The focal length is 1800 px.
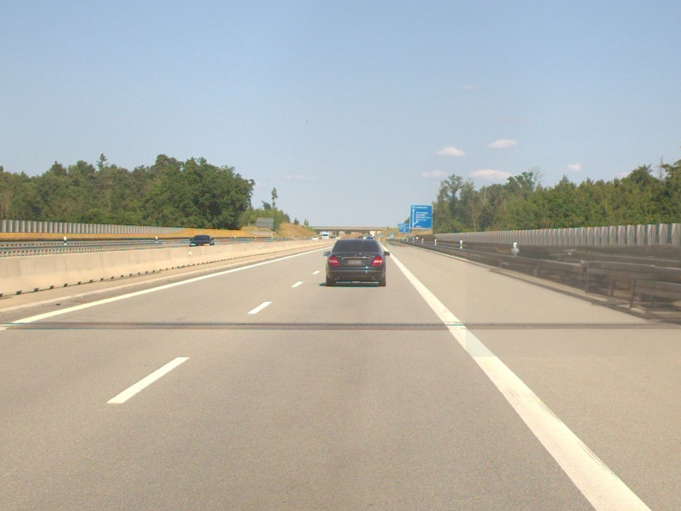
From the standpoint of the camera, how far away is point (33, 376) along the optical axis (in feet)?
62.4

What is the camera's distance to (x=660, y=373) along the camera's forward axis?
19.4 m

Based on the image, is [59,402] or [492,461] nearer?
[492,461]

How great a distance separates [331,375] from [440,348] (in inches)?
189

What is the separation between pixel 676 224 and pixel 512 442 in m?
34.6

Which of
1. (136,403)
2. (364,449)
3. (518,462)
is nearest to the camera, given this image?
(518,462)

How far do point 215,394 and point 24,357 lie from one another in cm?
560

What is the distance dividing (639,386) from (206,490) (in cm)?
788

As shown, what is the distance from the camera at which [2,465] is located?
11.9 meters

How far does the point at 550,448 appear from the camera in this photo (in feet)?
42.3

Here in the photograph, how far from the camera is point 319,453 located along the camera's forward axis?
12479 mm

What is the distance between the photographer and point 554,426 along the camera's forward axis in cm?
1424

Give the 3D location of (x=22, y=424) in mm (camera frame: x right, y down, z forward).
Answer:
(-2541, 1338, 14440)

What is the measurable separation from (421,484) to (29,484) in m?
2.41

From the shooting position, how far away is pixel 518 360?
69.9 feet

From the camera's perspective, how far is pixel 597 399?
1651 centimetres

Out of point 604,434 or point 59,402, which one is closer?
point 604,434

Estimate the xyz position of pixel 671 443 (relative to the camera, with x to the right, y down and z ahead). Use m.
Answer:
(2.44, 1.38, 13.18)

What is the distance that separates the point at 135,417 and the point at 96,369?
5.54 metres

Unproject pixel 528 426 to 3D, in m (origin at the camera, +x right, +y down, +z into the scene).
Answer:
(1.50, 1.35, 14.32)

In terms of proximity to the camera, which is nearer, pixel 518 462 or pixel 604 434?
pixel 518 462

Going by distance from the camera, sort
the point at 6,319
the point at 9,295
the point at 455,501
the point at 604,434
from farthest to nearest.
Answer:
the point at 9,295, the point at 6,319, the point at 604,434, the point at 455,501

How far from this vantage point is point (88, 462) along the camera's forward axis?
1204 centimetres
